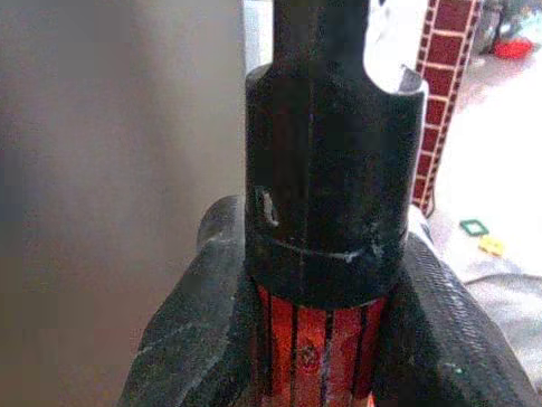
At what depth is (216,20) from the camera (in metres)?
0.627

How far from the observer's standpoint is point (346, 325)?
6.7 centimetres

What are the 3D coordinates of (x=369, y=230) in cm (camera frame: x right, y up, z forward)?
(1.3, -0.4, 6.0)

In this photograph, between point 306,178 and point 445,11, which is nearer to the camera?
point 306,178

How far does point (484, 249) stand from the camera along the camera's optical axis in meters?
1.362

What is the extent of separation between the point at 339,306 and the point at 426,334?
1.2 cm

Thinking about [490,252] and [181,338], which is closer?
[181,338]

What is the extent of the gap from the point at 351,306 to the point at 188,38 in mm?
567

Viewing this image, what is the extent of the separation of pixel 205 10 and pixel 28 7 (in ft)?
0.937

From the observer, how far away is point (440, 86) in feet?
2.357

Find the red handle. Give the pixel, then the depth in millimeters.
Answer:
[317,356], 70 millimeters

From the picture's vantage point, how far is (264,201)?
6.1cm

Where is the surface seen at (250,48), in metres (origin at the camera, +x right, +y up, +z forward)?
(-0.036, 0.278, 0.817)

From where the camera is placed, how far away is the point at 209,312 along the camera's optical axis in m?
0.063

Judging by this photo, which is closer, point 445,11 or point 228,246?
point 228,246

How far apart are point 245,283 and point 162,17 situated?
1.672ft

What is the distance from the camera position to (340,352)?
0.070 meters

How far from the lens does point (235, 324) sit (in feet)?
0.202
